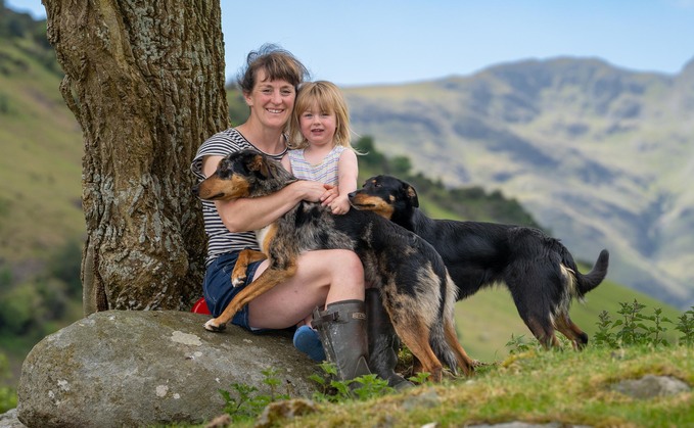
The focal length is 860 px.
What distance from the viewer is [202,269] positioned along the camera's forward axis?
27.3 feet

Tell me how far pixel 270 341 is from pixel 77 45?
318 centimetres

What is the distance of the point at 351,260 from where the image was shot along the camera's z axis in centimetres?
664

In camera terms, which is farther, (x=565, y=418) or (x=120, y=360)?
(x=120, y=360)

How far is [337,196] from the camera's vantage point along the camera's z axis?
7.00 m

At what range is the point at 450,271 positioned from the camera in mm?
7773

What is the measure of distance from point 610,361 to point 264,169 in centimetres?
307

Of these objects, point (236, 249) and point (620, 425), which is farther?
point (236, 249)

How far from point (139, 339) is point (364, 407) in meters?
2.40

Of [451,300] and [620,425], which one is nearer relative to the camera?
[620,425]

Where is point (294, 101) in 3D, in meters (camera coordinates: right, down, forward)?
(-0.45, -0.98, 7.44)

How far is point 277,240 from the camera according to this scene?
683 centimetres

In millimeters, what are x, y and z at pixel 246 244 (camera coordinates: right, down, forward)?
(-857, 262, 7328)

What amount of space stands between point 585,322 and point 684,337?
71.1m

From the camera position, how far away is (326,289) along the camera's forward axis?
6809 mm

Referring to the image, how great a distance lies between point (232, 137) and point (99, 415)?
2559 millimetres

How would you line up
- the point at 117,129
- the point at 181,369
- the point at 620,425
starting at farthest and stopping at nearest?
the point at 117,129, the point at 181,369, the point at 620,425

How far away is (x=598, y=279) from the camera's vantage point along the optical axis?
7812 millimetres

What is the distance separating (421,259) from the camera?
21.8ft

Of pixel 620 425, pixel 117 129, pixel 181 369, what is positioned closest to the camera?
pixel 620 425

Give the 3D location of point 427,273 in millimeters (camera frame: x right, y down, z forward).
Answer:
(622, 457, 6602)

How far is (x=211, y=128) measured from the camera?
8289 mm

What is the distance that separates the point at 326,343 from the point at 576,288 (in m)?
2.49
